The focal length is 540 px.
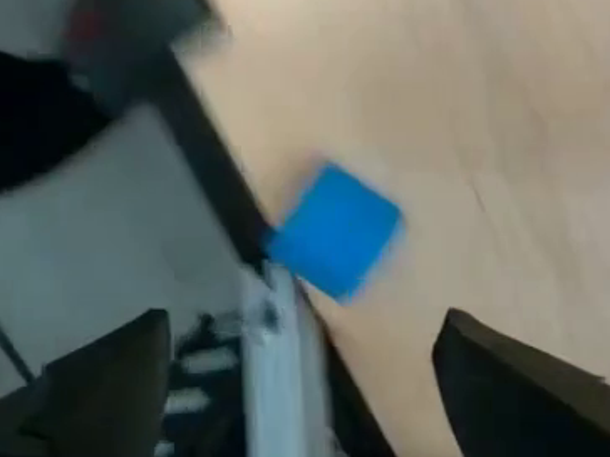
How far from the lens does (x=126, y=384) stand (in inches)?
2.92

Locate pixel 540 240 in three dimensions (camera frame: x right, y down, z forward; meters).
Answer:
(0.067, 0.003, 0.161)

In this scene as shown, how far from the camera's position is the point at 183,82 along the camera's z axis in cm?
17.6

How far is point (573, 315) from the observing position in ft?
0.551

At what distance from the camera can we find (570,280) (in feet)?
0.536

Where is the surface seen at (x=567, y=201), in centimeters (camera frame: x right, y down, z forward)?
(7.1, -0.7, 15.4)

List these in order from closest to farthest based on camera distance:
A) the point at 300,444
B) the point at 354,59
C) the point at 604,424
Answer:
1. the point at 604,424
2. the point at 354,59
3. the point at 300,444

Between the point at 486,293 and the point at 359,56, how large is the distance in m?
0.083

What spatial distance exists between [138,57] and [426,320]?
131 mm

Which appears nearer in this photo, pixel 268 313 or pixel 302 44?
pixel 302 44

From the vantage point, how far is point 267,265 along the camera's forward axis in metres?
0.195

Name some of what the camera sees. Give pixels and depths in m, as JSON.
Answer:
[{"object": "stray blue block", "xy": [334, 230], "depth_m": 0.169}]

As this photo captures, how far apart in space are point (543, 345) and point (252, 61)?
0.417 feet

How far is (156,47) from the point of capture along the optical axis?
174 mm

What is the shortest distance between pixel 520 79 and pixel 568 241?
0.048m

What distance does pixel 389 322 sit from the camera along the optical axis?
0.629 ft

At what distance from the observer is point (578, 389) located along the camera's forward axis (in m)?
0.075

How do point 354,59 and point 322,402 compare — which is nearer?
point 354,59
